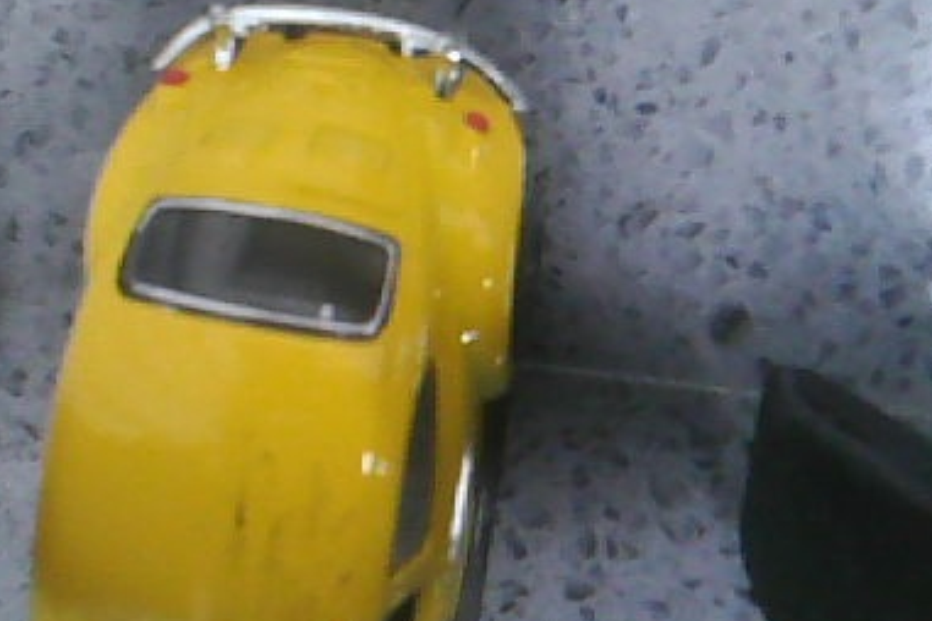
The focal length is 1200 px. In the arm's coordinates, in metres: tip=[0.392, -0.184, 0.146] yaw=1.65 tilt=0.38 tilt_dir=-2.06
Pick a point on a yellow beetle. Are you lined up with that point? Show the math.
Yellow beetle: pixel (275, 473)
Spot straight below the gripper: (320, 521)
Error right in the picture ≈ 0.001 m
Error up in the picture ≈ 0.011 m
Picture right, in the arm's axes = (cos(yaw), sin(yaw)) = (cos(1.65), sin(1.65)) = (-0.079, 0.997)
Picture up, in the arm's axes = (-sin(yaw), cos(yaw)) = (-0.997, -0.079)
Move = error right * picture right + error up * picture up = 0.001 * (-0.079, 0.997) + 0.011 * (-0.997, -0.079) = (-0.011, 0.000) m
New position = tip + move = (0.392, -0.184) + (-0.011, 0.000) = (0.381, -0.184) m
Length of the move = sqrt((-0.011)^2 + 0.000^2) = 0.011 m
Lined up (within 0.02 m)? 0.011 < 0.02, so yes
